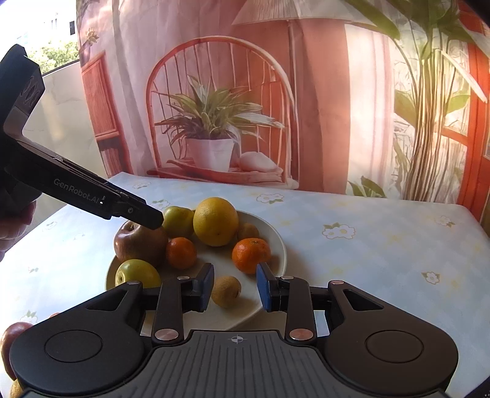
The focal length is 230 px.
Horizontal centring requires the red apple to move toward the right.
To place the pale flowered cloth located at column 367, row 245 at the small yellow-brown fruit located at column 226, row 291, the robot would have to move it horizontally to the left in the image.
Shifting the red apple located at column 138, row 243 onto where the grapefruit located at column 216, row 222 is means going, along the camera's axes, 0.08m to the right, 0.02m up and 0.03m forward.
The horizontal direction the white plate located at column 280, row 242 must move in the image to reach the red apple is left.
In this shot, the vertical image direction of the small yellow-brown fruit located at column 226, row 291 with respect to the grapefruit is down.
